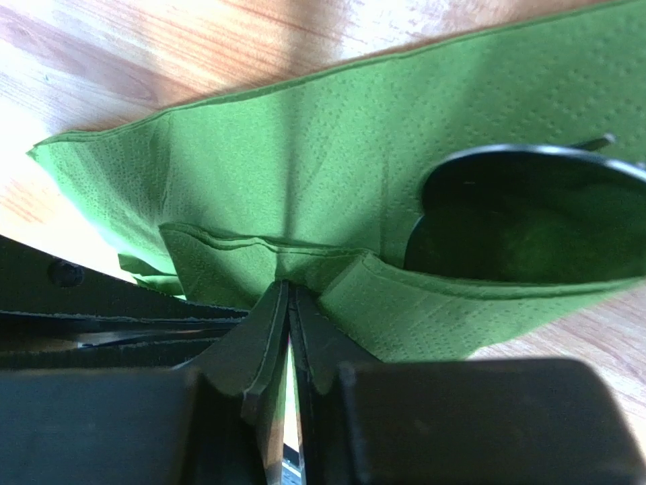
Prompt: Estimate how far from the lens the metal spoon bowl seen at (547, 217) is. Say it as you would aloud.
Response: Three inches

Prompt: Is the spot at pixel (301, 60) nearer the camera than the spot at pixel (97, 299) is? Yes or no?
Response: Yes

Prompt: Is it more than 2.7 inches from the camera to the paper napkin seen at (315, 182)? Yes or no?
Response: Yes

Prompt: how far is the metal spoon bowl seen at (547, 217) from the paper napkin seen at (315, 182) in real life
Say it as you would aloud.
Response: Two inches

